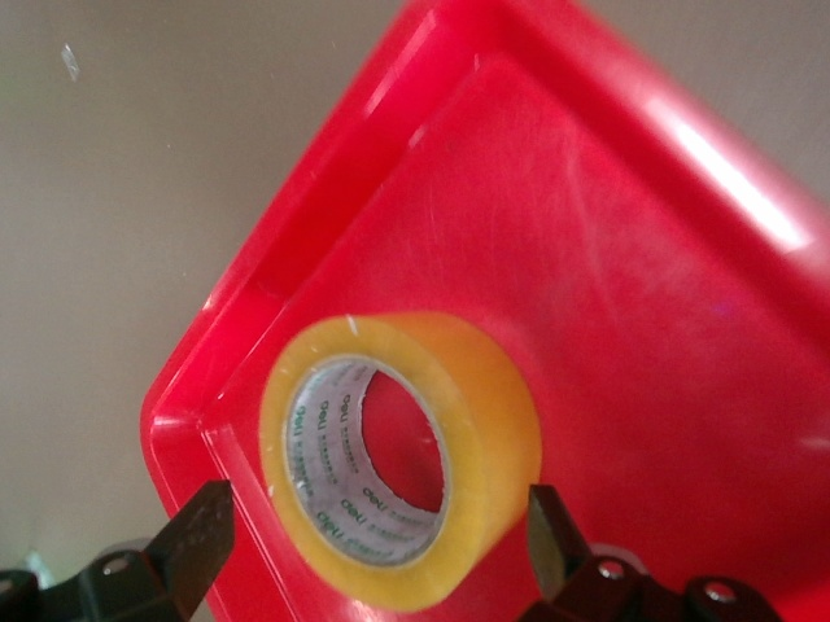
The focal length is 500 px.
Question: For the fingertips to meet the tray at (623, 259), what sideways, vertical and forward/back shift is required? Reply in plain English.
Answer: About 85 mm right, 76 mm up and 26 mm forward.

Question: Going by the picture from the wrist, should the gripper shift up or shift down to point at the tape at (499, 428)? Reply in plain English.
Answer: Shift up.

Question: What's the left-right separation from the fingertips to the tape? Reply in plain English.
Answer: Approximately 39 mm right.

Question: In the direction the gripper is pointing, how far off is the tape? Reply in plain English.
Answer: Approximately 13 mm.

